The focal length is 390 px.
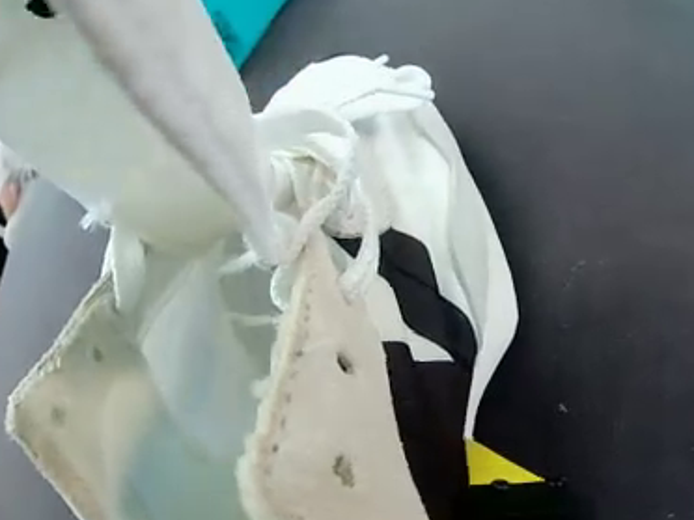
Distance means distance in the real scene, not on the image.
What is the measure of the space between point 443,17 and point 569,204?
0.18 meters

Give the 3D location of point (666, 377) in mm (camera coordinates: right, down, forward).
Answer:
(113, 41, 101)

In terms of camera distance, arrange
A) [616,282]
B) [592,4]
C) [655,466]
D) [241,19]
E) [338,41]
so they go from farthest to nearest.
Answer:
[241,19]
[338,41]
[592,4]
[616,282]
[655,466]

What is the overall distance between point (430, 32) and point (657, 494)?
0.29 m

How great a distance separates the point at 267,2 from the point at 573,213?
364mm

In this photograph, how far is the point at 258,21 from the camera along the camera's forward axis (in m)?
0.33

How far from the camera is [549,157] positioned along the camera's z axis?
16.0 cm

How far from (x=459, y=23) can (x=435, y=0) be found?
0.05 metres

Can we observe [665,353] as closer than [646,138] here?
Yes

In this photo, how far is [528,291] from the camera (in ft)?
0.46

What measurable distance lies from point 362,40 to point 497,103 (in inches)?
5.23

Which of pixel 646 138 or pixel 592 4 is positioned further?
pixel 592 4

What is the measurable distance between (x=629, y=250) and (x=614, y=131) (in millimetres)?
67

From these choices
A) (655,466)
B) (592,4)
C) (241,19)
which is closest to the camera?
(655,466)

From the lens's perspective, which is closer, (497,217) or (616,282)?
(616,282)

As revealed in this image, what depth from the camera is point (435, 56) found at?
22.3 centimetres

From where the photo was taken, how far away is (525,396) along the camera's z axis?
0.405ft

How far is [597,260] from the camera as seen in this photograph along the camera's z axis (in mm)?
131

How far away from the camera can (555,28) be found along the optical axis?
199mm

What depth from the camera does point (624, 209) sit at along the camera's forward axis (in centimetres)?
13.5

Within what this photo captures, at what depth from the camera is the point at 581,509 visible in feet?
0.32

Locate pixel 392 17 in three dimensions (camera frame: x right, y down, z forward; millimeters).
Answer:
(24, -191, 267)

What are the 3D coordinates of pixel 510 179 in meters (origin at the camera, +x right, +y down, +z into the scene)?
(0.071, -0.037, 0.163)
